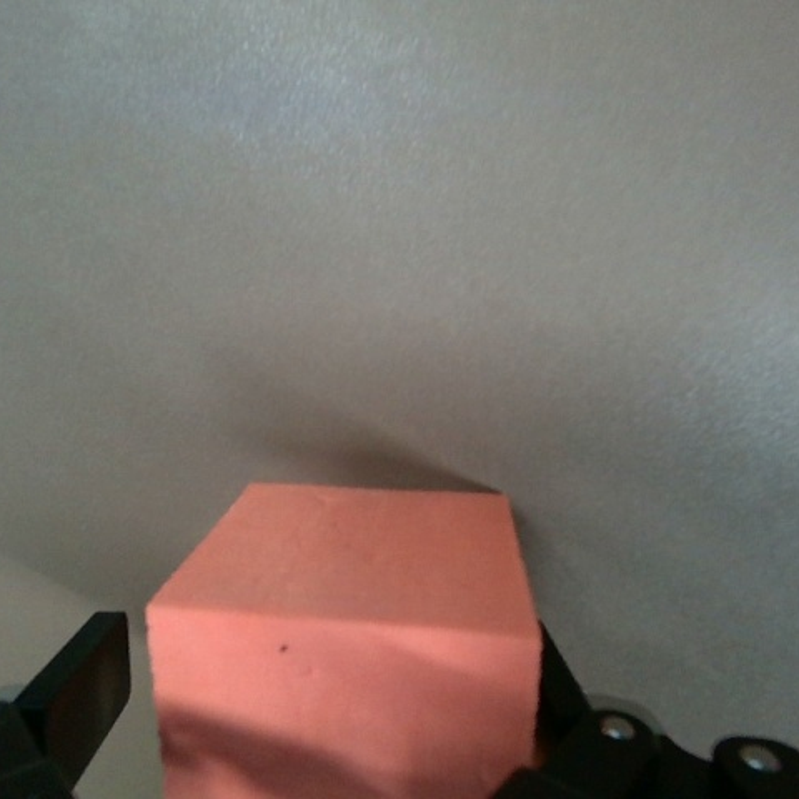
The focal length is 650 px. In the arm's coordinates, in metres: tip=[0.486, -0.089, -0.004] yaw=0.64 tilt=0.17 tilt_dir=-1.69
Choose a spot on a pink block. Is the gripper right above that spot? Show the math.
Pink block: at (345, 636)
Where the gripper would land: (321, 642)
Gap right in the image ≈ 0.016 m
Gap up in the image ≈ 0.039 m
Image right, in the arm's axes = (cos(yaw), sin(yaw)) = (cos(0.64), sin(0.64)) = (0.802, 0.597)
Image up, in the arm's axes = (-sin(yaw), cos(yaw)) = (-0.597, 0.802)
Move = gap right · image right + gap up · image up = 0.016 · (0.802, 0.597) + 0.039 · (-0.597, 0.802) = (-0.010, 0.041) m
New position = tip + move = (0.486, -0.089) + (-0.010, 0.041) = (0.476, -0.048) m
Distance to move = √((-0.010)² + 0.041²) = 0.042 m
Lined up (within 0.02 m)? 0.042 ≥ 0.02, so no
